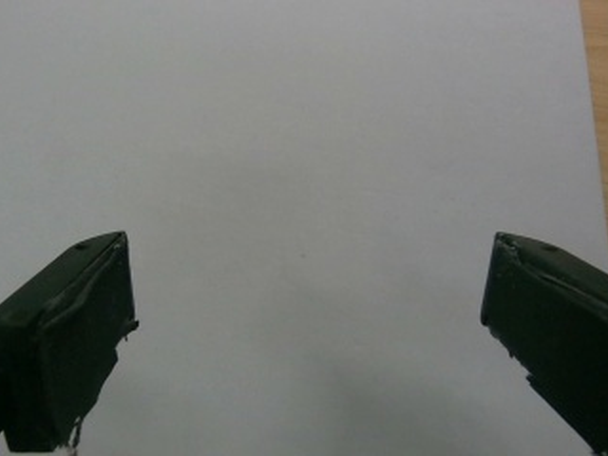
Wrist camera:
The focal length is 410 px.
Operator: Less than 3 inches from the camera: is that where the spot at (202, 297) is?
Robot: No
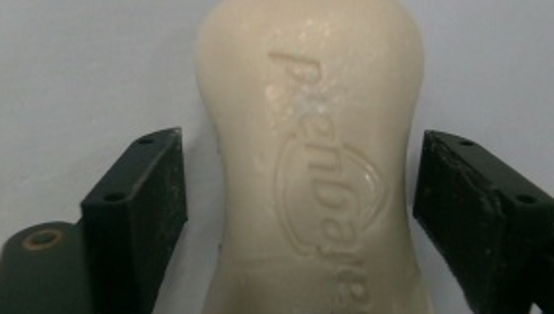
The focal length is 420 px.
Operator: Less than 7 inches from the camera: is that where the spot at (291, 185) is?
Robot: Yes
